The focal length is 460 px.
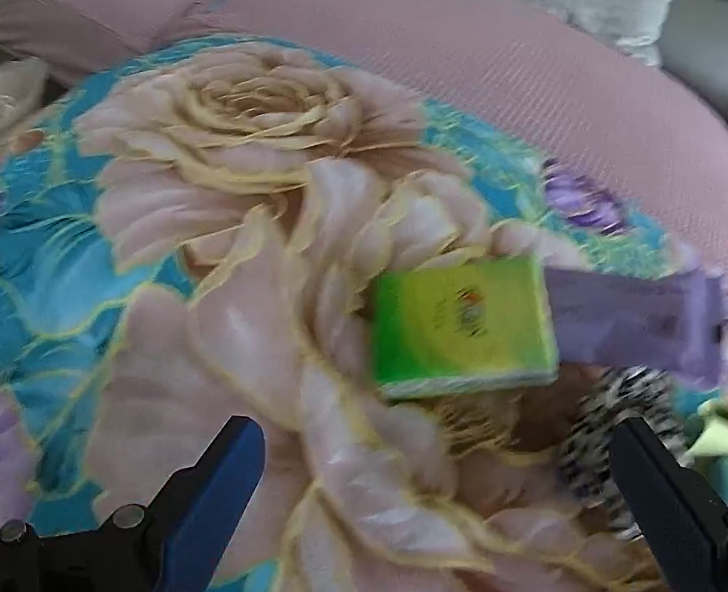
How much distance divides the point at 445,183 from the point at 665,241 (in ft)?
0.557

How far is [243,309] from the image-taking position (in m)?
0.181

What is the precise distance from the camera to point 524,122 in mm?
336

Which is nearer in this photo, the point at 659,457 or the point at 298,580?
the point at 659,457

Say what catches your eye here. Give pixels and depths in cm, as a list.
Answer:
- floral cloth [154, 261]: 18.4 cm
- green tissue pack [462, 323]: 15.9 cm
- leopard-print scrunchie [590, 450]: 13.5 cm
- purple packet [637, 321]: 14.9 cm

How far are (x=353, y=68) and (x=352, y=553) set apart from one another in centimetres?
33.0

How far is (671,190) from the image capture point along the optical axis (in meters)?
0.326

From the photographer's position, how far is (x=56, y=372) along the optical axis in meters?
0.154

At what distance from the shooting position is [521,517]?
0.150 metres

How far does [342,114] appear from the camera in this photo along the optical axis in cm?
27.9

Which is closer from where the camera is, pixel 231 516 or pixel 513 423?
pixel 231 516

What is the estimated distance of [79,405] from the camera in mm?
150

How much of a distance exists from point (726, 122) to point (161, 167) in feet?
3.022

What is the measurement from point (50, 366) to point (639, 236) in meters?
0.342

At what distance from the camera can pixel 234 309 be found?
180 millimetres

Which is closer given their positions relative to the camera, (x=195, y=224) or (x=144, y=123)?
(x=195, y=224)

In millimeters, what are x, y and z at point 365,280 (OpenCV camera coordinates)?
(0, -7, 202)

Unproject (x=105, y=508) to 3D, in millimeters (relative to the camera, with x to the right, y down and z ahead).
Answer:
(-93, 72, 128)
